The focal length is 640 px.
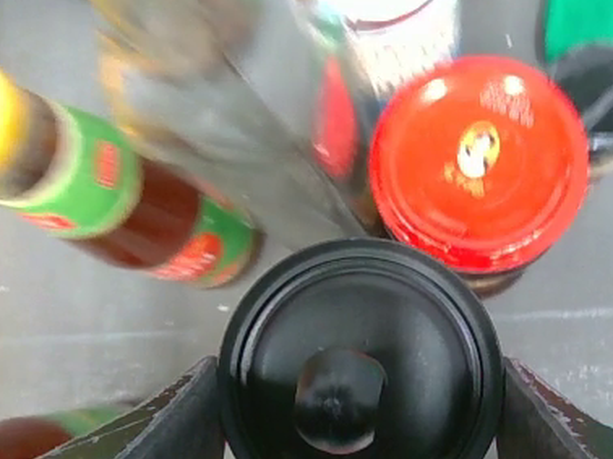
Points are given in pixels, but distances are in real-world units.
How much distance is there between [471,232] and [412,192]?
0.071ft

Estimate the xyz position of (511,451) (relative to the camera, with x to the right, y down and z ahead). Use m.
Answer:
(0.040, 0.043, 0.117)

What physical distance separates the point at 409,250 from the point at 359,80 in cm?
8.0

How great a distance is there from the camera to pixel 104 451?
93 mm

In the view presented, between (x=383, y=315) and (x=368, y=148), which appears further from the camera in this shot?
(x=368, y=148)

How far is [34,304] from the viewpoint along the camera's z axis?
1.198 ft

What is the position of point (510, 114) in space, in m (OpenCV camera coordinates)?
(0.062, -0.035, 0.190)

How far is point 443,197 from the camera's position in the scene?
190 millimetres

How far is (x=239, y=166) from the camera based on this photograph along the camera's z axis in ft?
0.558

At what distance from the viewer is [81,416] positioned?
282 mm

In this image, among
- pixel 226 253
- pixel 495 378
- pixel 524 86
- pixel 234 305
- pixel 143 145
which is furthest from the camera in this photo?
pixel 234 305

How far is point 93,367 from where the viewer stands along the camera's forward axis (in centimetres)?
35.0

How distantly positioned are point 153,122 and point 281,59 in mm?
34

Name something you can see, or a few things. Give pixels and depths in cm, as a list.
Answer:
- black-capped jar (359, 381): 11.8 cm

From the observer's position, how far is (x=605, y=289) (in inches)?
11.73

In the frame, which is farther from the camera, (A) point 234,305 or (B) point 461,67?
(A) point 234,305

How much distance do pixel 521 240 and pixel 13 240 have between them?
0.297m

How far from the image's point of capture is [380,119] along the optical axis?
0.202 meters
